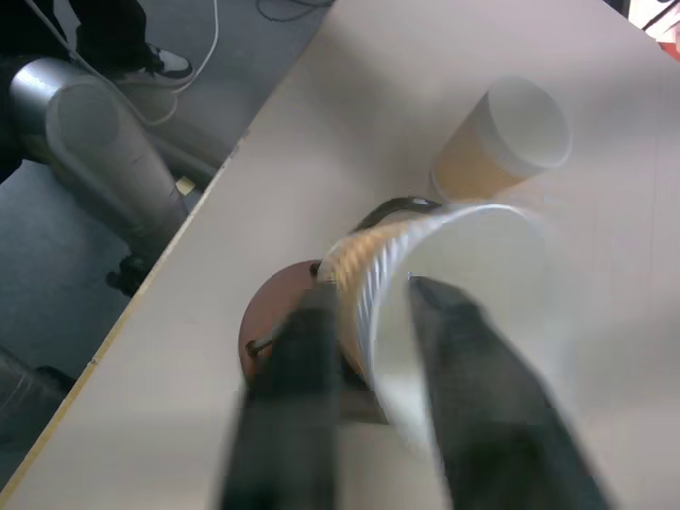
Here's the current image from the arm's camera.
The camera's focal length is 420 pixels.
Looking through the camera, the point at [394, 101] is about 35.7 cm away.
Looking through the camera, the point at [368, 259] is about 12.3 cm away.
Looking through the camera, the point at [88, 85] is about 37.9 cm away.
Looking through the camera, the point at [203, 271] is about 25.5 cm away.
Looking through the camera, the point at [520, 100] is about 28.9 cm away.
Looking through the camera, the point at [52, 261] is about 94.6 cm away.
